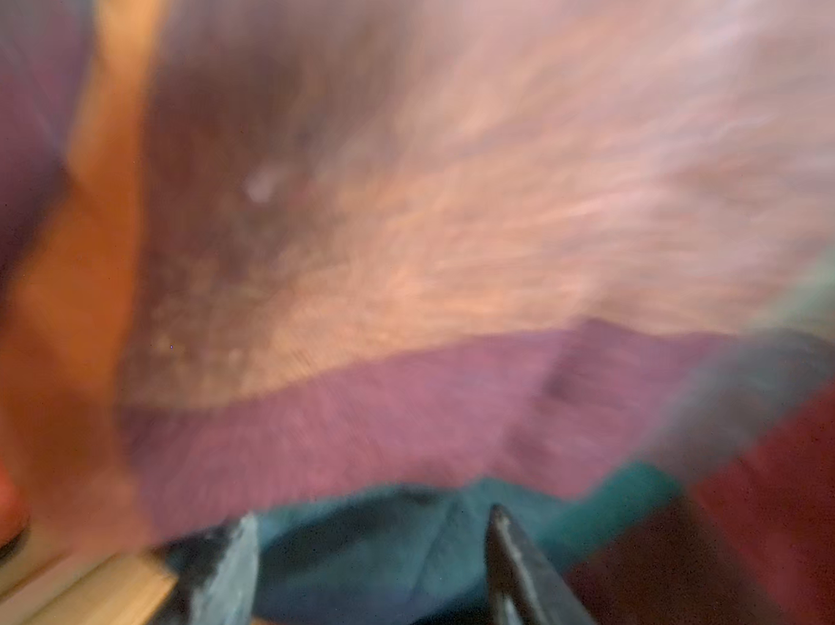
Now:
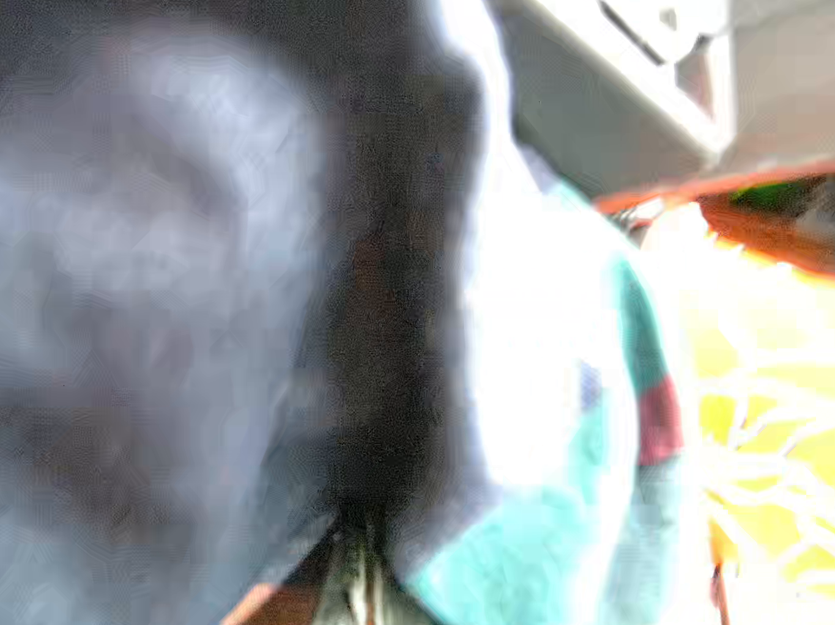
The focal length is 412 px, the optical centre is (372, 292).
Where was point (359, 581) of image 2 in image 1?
moved
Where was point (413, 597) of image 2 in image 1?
moved
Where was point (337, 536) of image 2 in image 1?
moved
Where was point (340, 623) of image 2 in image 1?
moved
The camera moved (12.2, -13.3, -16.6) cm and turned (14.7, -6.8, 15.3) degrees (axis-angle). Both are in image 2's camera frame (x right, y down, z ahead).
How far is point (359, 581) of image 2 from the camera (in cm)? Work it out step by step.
Match in image 1: it moved, so can't triangulate
Estimated depth ≈ 7.0 cm
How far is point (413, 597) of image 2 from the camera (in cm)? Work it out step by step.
Match in image 1: it moved, so can't triangulate
Estimated depth ≈ 6.7 cm
